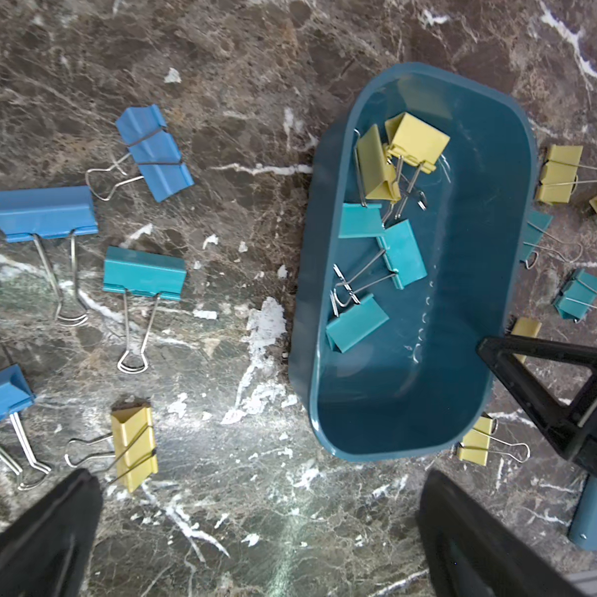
Operator: What forward distance along the gripper's pointing direction separates the fingertips from the mustard yellow binder clip at (557, 175)? Measure in inches. Just the number.
Robot: 11.0
Operator: what's the side-to-side gap from the fingers to the mustard yellow binder clip at (557, 175)
Measure in inches. Just the number. Count right as positive.
Robot: +11.6
Operator: Forward gap along the approach axis between gripper tips and the blue clip at (398, 243)? Measure in inches. Just the number.
Robot: 8.0
Operator: In the wrist camera image, does the gripper need to move up or down to point straight at the mustard yellow binder clip at (557, 175)?
Robot: up
Operator: The blue clip at (398, 243) sideways from the fingers: how far? Measure in inches. Just the number. Use signs: + is right.
Robot: +4.6
